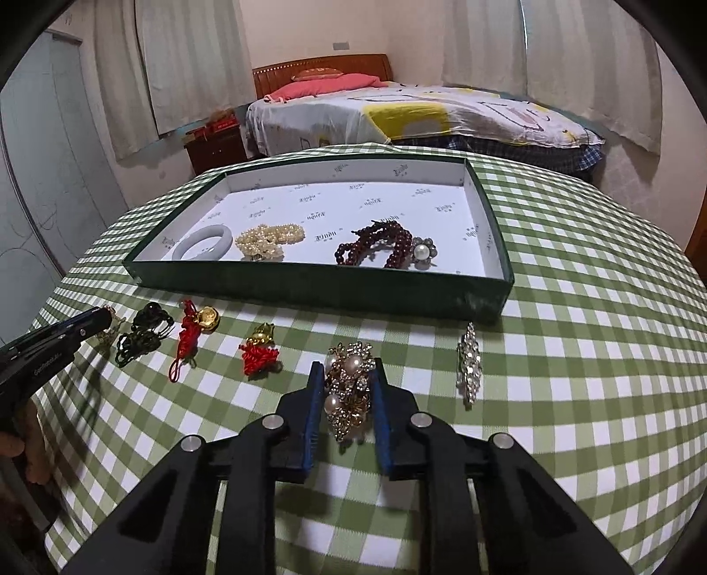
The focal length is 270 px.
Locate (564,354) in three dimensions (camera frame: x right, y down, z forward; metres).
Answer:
(0.133, 0.031, 0.122)

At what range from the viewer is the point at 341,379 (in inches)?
4.81

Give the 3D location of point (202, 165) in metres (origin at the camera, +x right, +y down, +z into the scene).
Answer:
(-1.131, -1.099, 1.739)

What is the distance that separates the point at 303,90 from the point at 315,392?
7.222 feet

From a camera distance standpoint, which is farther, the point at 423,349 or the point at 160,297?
the point at 160,297

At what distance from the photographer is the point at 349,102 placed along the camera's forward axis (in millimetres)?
548

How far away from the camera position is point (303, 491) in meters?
0.10

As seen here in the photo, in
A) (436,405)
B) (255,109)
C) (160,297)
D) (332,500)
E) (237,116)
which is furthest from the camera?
(237,116)

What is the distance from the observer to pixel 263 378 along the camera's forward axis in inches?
5.64

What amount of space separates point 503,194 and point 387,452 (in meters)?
0.32

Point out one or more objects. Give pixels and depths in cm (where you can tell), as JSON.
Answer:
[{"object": "dark red bead bracelet", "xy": [373, 239]}, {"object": "crystal brooch", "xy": [469, 367], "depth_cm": 12.3}]

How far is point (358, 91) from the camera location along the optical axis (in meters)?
1.49

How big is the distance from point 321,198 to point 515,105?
1.24 metres

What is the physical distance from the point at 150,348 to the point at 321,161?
0.912 ft

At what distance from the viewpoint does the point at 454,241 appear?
8.00 inches

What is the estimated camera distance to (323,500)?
0.314 feet

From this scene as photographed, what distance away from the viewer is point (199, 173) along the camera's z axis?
5.819 feet

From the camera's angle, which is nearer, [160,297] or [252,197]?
[160,297]
